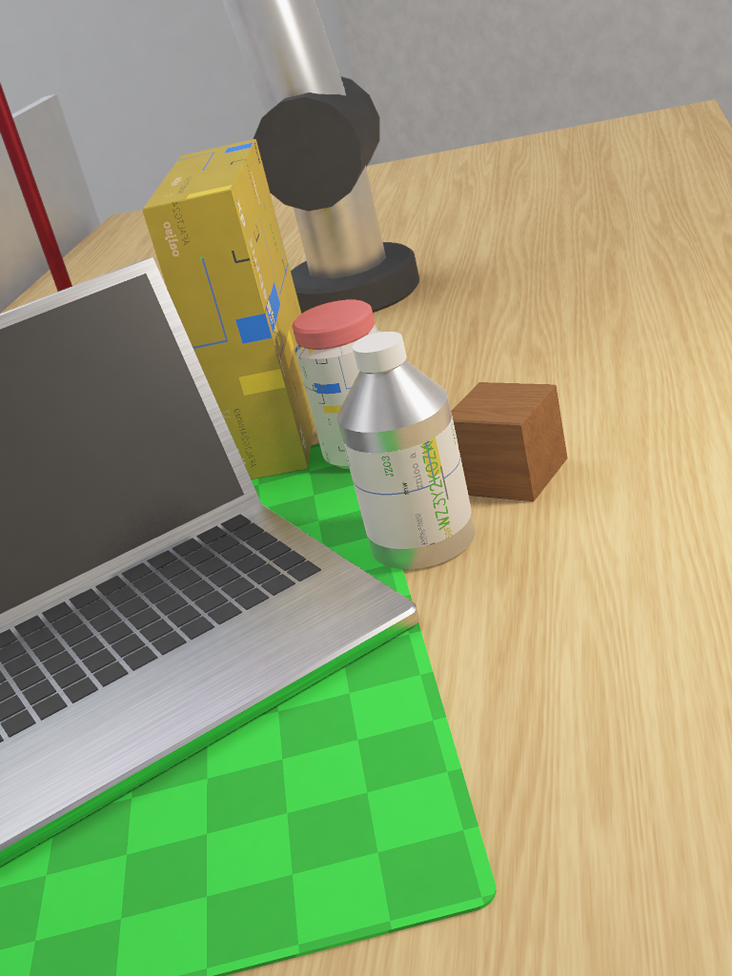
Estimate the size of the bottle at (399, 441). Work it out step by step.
True size ≈ 14.7 cm
Endpoints: (376, 333), (427, 566)
Size in the image = sqrt((427 - 376)^2 + (566 - 333)^2) = 239 px
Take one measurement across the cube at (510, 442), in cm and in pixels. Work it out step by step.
True size ≈ 8.2 cm
Endpoints: (501, 383), (519, 499)
Size in the image = sqrt((519 - 501)^2 + (499 - 383)^2) = 117 px
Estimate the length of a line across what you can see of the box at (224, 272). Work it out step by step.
True size ≈ 26.3 cm
Endpoints: (193, 152), (277, 474)
Size in the image = sqrt((277 - 193)^2 + (474 - 152)^2) = 333 px
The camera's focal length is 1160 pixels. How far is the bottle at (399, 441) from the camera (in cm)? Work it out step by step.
Distance = focal length * true size / size in the image = 1160 * 14.7 / 239 = 71.3 cm
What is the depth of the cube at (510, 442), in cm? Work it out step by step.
Distance = focal length * true size / size in the image = 1160 * 8.2 / 117 = 81.3 cm
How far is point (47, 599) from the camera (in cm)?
75.2
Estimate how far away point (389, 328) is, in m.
1.104
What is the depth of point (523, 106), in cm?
443.0
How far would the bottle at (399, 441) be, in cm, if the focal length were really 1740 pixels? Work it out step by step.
Distance = focal length * true size / size in the image = 1740 * 14.7 / 239 = 107.0 cm
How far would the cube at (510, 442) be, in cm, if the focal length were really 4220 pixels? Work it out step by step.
Distance = focal length * true size / size in the image = 4220 * 8.2 / 117 = 295.8 cm
